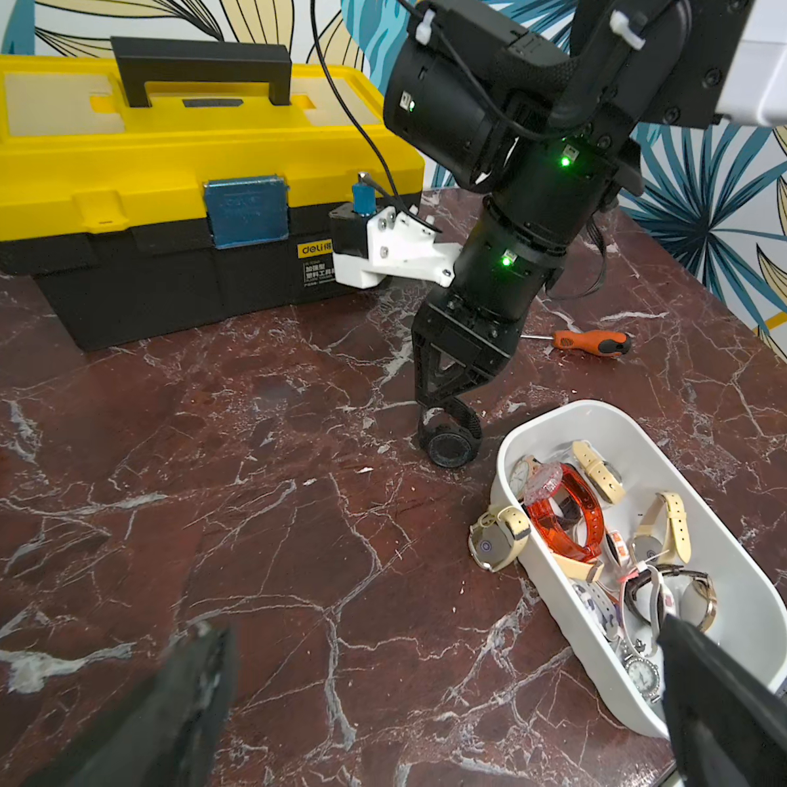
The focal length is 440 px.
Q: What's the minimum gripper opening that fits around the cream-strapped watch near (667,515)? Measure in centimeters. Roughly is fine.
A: Around 4 cm.
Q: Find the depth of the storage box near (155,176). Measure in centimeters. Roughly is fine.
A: Around 33 cm.
